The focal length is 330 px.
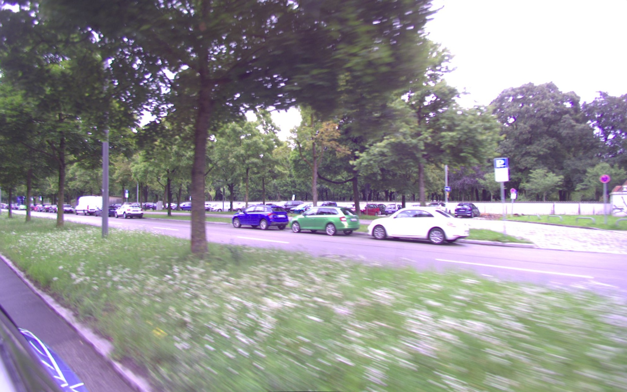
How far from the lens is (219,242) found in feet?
42.6

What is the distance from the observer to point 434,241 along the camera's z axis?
12.8 meters

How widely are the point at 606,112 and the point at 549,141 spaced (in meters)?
7.20

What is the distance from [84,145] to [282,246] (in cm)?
942

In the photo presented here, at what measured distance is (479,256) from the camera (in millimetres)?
9850

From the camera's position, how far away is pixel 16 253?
315 inches

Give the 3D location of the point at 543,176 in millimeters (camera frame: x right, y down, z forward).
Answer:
(28688, -2170, 39851)

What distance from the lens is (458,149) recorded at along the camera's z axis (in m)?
15.8

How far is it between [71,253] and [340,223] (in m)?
10.9

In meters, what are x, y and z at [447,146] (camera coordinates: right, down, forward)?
(6.60, -2.23, 15.44)

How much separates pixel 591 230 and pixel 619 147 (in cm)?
4037

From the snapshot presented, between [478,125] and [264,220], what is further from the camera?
[264,220]

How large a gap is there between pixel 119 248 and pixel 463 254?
10.2 meters

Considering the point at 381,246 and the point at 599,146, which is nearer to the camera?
the point at 381,246

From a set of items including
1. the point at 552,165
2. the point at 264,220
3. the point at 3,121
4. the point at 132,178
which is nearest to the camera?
the point at 3,121

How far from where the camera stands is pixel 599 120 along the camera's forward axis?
45.1 metres

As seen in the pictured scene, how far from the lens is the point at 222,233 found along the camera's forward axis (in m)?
18.1

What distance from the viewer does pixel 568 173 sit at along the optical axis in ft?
157

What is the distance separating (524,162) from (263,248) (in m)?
50.8

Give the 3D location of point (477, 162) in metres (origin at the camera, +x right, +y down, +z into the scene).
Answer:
(7.84, -1.45, 15.09)

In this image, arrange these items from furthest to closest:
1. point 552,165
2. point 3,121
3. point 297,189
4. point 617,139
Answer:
1. point 297,189
2. point 552,165
3. point 617,139
4. point 3,121

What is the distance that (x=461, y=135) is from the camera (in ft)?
49.4

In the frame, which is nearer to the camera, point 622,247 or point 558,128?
point 622,247
